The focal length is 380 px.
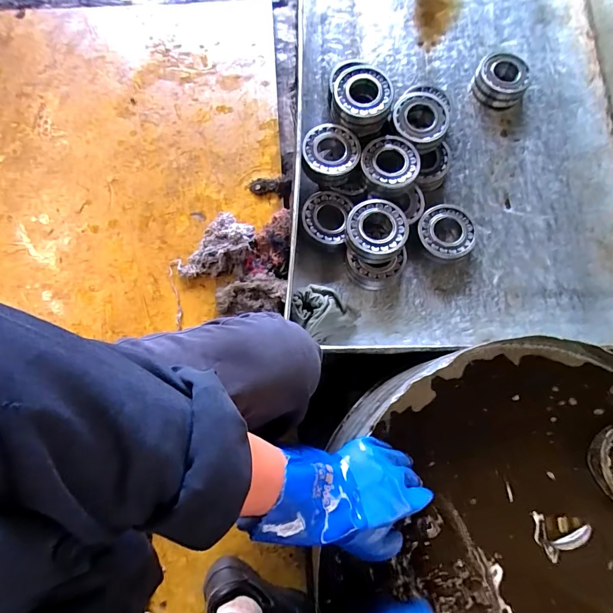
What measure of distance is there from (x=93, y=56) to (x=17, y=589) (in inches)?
52.51

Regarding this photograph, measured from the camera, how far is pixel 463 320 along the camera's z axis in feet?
2.369

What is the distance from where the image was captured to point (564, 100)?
79.6 cm

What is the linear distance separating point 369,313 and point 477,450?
30.9cm

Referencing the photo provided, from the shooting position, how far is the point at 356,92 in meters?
0.710

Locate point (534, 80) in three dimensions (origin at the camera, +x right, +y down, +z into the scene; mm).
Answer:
(478, -474, 796)

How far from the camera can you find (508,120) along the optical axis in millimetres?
800

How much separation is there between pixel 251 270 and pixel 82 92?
0.750 m

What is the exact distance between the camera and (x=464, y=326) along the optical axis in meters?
0.719

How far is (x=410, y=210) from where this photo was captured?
2.408 ft

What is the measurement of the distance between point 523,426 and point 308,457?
32.3cm

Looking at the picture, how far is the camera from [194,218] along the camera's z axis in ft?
2.974

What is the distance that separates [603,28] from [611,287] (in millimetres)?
539

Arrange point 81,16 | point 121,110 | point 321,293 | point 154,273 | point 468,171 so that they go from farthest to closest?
point 81,16
point 121,110
point 154,273
point 468,171
point 321,293

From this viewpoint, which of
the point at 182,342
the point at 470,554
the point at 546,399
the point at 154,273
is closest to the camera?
the point at 182,342

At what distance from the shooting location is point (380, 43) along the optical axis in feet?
2.754

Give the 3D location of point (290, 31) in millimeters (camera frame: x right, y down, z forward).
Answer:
(-43, -740, 1021)

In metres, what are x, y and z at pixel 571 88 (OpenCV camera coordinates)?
(0.561, -0.462, 0.802)

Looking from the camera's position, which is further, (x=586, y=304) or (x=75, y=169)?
(x=75, y=169)

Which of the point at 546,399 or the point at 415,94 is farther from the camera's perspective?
the point at 415,94

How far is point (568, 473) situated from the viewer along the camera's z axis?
506 millimetres

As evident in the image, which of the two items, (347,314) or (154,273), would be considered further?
(154,273)

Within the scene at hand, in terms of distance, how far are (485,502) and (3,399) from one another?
53.2 centimetres
